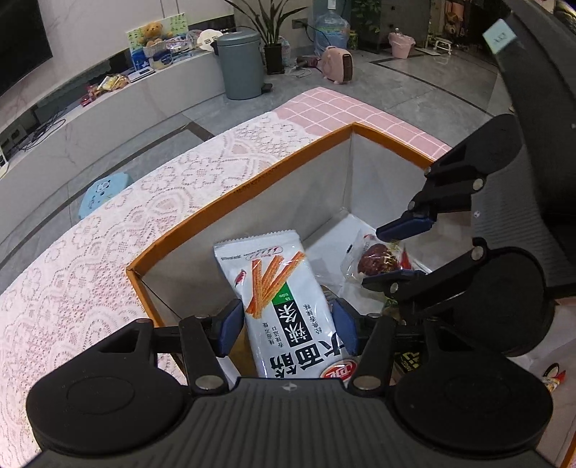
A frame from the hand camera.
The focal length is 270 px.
### How far apart, point to point, are point (265,210) and point (180,159)? Use millimeters.
approx. 264 mm

### How far apart, point to point, are point (175,33) and point (224,320)? Use millimeters.
approx. 1758 mm

### How far apart, point to point, are point (488,188) and point (98,107)? Use millimeters.
approx. 1552 mm

### Which one's further back, point (265,210) or point (180,159)?
point (180,159)

### Point (224,320) closer than point (98,107)?
yes

